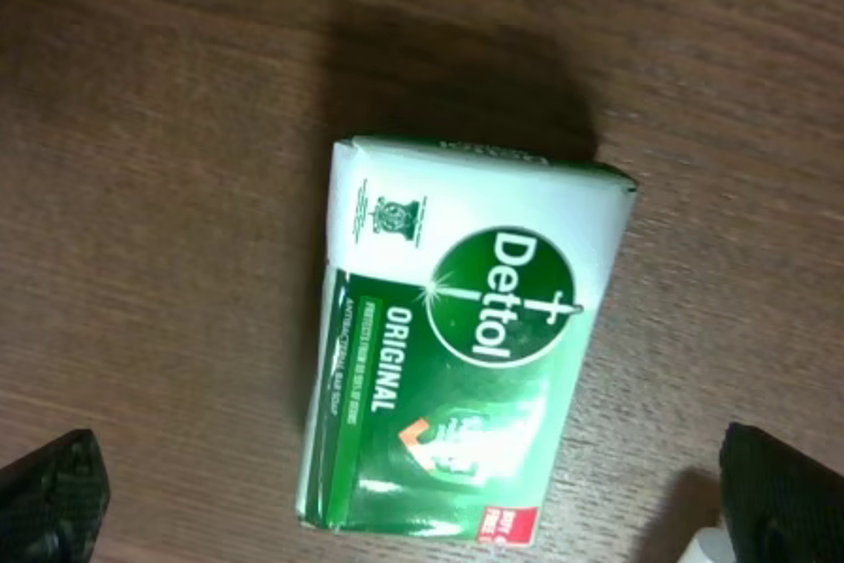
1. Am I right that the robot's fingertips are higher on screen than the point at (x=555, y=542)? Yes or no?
Yes.
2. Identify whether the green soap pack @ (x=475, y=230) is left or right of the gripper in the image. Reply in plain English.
Compared with the jaws, the green soap pack @ (x=475, y=230) is off to the right.
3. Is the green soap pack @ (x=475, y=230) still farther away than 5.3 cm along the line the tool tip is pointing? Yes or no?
No.
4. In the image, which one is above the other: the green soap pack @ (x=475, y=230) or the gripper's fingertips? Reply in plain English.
In the image, the green soap pack @ (x=475, y=230) is above the gripper's fingertips.
